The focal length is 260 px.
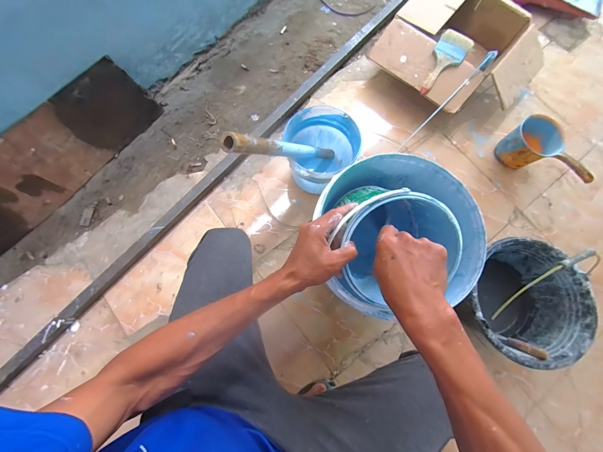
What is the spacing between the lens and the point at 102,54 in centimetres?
72.6

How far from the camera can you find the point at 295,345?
0.75 meters

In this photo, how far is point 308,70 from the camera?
0.98 metres

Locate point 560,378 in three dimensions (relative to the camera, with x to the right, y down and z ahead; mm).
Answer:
(740, 435, 741)

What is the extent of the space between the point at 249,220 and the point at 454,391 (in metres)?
0.69

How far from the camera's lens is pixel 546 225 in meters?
0.85

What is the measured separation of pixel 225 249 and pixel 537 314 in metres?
0.85

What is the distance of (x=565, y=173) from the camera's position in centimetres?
90.5

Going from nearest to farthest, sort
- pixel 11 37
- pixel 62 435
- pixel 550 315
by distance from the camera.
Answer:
pixel 62 435
pixel 11 37
pixel 550 315

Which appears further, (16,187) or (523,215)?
(523,215)

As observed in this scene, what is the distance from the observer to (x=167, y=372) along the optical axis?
1.067 ft

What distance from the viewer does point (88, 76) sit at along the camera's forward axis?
728 millimetres

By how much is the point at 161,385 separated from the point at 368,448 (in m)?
0.34

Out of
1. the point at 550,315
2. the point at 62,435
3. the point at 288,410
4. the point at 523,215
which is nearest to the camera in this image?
the point at 62,435

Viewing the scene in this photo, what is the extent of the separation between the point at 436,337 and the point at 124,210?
0.92 metres

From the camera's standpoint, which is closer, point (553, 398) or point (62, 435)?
point (62, 435)

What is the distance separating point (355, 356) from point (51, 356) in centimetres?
87.1

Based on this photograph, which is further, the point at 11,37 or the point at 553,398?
the point at 553,398

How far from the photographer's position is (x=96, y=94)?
76.2 centimetres

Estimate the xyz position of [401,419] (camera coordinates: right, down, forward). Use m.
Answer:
(0.166, 0.322, 0.432)

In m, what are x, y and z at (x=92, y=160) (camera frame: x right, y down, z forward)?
(-0.671, -0.211, 0.835)

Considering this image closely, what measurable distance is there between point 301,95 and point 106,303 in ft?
2.99

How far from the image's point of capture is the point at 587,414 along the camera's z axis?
73.3cm
